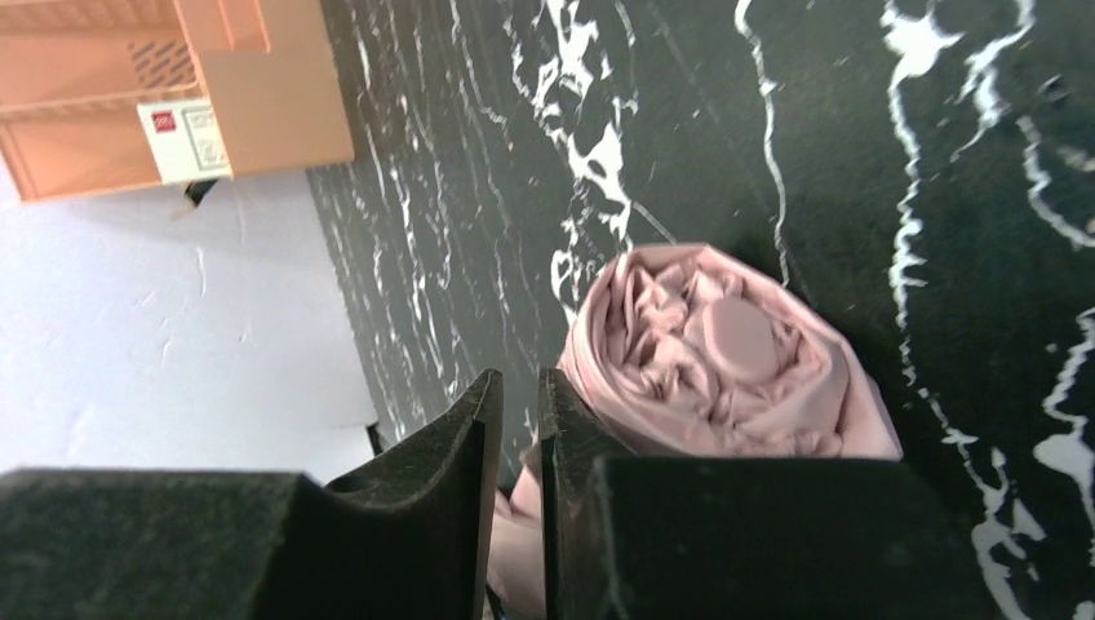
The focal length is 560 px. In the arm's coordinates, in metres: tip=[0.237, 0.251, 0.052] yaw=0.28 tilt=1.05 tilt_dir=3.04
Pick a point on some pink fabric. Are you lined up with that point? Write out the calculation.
Pink fabric: pixel (705, 364)
Going straight down, the gripper lands at: (652, 331)
Offset right in the picture ≈ 0.041 m
Offset up in the picture ≈ 0.022 m (measured in the arm's xy plane; from this camera angle, the point appears below the landing spot)
Picture right, in the arm's axes = (cos(yaw), sin(yaw)) = (cos(0.28), sin(0.28)) = (0.961, 0.276)
Picture up, in the arm's axes = (-sin(yaw), cos(yaw)) = (-0.276, 0.961)
Move = offset right × picture right + offset up × picture up = 0.041 × (0.961, 0.276) + 0.022 × (-0.276, 0.961) = (0.033, 0.032) m
Goal = tip + move = (0.237, 0.251) + (0.033, 0.032) = (0.270, 0.283) m
Distance to move = √(0.033² + 0.032²) = 0.046 m
Lined up (within 0.02 m)? 0.046 ≥ 0.02, so no
